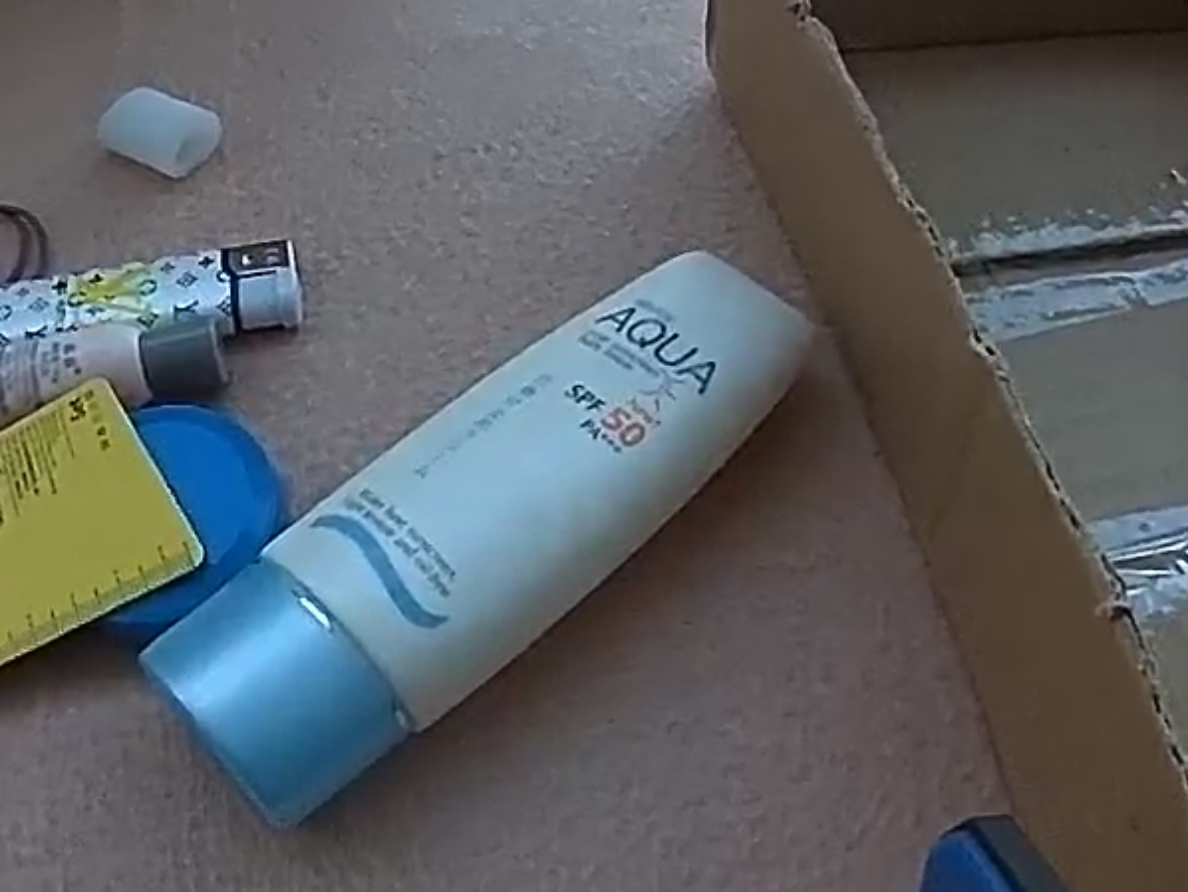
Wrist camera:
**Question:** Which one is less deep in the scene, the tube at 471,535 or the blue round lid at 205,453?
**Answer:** The tube.

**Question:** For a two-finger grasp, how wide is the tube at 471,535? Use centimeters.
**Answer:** 4.3 cm.

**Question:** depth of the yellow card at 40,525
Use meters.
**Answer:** 0.235 m.

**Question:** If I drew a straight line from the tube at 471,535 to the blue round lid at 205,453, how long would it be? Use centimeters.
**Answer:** 6.2 cm.

